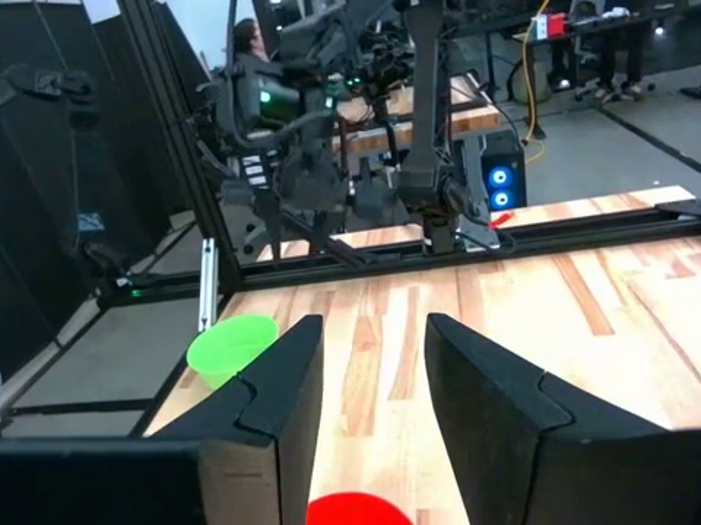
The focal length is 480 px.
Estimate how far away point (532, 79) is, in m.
4.729
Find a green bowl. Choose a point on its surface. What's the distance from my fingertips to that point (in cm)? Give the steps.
Where the fingertips would meet: at (386, 343), depth ≈ 10.9 cm
Green bowl: at (234, 341), depth ≈ 63.8 cm
Forward = object depth − fingertip depth = 63.8 − 10.9 = 52.9 cm
Right of the fingertips ≈ -15.2 cm
Down from the fingertips ≈ 8.8 cm
Distance = √(forward² + right² + down²) = √(52.9² + (-15.2)² + 8.8²) = 55.7 cm
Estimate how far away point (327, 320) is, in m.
0.696
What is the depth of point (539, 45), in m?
4.649
